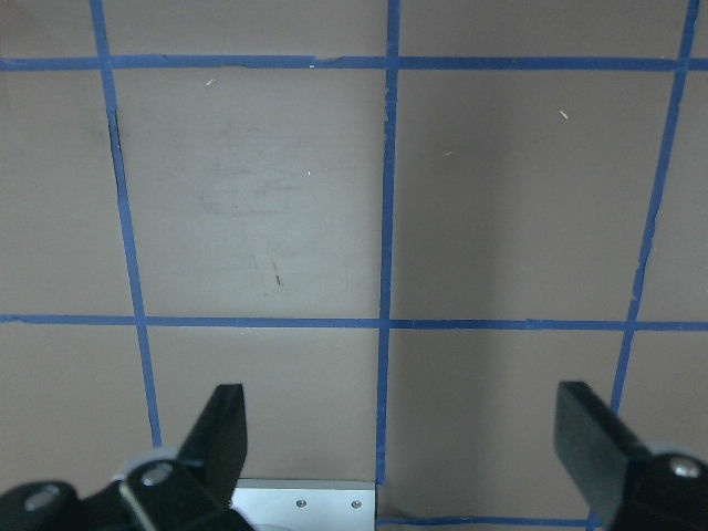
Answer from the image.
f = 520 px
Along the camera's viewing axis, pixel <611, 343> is 0.513 meters out.
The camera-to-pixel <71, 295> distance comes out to 0.502 meters.
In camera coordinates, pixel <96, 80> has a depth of 0.435 meters.
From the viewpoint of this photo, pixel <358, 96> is 0.437 meters away.
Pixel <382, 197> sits 0.466 meters from the camera.
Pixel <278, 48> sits 0.425 meters from the camera.
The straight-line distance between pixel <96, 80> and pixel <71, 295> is 0.207 meters.
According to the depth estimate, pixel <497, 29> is 0.418 meters from the camera.
